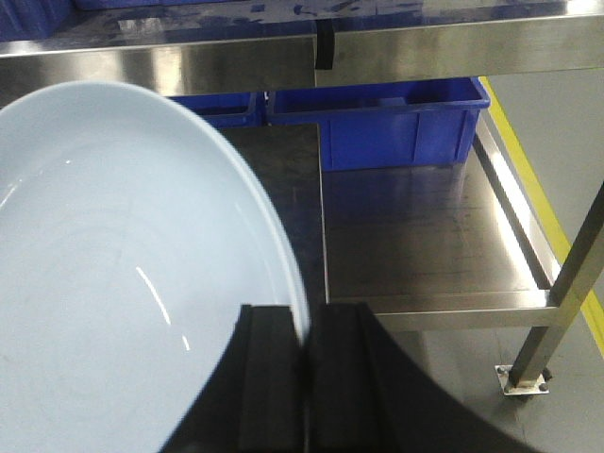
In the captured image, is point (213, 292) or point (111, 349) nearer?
point (213, 292)

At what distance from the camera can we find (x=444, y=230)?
0.981m

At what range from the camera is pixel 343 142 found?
3.571 feet

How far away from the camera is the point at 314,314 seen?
0.363 feet

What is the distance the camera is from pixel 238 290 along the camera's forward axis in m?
0.154

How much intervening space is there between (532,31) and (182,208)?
434 mm

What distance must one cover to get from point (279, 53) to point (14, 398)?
0.391 metres

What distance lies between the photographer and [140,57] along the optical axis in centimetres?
49.1

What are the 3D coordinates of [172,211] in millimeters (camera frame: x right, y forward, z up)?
(-52, 185, 1)

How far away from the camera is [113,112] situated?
0.158m

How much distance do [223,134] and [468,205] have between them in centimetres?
66.5

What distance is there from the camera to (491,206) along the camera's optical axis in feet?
3.349

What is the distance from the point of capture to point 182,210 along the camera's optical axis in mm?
180

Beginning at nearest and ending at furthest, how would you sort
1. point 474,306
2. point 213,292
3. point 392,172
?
point 213,292, point 474,306, point 392,172

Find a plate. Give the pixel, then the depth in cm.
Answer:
[112,264], 19.8 cm

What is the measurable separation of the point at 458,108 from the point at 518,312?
44.9cm

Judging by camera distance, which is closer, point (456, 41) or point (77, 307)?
point (77, 307)

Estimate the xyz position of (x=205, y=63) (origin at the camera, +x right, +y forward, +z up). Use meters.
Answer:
(-0.103, 0.493, 0.157)
